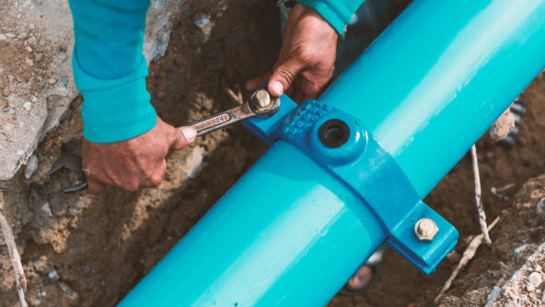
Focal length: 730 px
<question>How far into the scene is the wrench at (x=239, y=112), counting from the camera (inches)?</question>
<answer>34.0 inches</answer>
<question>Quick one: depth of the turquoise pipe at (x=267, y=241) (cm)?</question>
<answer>77.9 centimetres</answer>
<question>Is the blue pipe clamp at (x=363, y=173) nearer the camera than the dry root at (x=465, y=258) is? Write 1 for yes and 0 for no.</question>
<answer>1</answer>
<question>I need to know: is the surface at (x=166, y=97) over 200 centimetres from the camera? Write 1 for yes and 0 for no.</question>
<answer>0</answer>
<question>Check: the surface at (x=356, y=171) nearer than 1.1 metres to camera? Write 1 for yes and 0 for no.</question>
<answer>1</answer>
